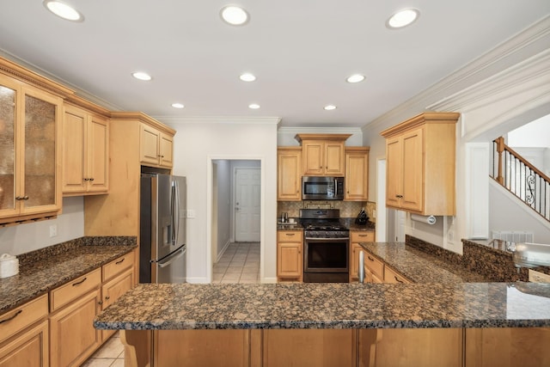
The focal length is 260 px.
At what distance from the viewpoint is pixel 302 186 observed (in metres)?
4.32

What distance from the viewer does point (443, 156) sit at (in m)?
2.31

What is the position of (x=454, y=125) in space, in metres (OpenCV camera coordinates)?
(1.61, -0.53, 2.30)

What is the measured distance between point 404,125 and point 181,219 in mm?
3067

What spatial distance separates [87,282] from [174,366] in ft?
5.20

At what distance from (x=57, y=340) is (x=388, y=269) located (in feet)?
8.90

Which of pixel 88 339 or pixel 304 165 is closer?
pixel 88 339

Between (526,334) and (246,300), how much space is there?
3.89 feet

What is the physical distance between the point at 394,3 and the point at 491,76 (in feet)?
3.50

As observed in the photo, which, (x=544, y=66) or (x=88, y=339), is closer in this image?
(x=544, y=66)

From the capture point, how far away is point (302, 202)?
187 inches

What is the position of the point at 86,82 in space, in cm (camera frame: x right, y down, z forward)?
(-192, -103, 261)

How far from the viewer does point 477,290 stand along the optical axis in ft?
4.09

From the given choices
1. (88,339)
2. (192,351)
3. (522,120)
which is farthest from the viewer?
(88,339)

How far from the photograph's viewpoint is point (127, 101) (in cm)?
324

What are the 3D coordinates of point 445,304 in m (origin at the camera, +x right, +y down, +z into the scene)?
(0.72, 0.51, 1.08)

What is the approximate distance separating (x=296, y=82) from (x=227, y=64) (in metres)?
0.72

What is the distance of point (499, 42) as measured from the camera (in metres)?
1.77

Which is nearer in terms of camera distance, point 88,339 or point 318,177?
point 88,339

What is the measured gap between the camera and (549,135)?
581cm

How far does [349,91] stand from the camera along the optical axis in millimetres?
2812

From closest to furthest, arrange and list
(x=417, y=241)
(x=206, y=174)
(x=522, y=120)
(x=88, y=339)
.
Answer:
1. (x=522, y=120)
2. (x=88, y=339)
3. (x=417, y=241)
4. (x=206, y=174)

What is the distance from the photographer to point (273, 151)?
401 cm
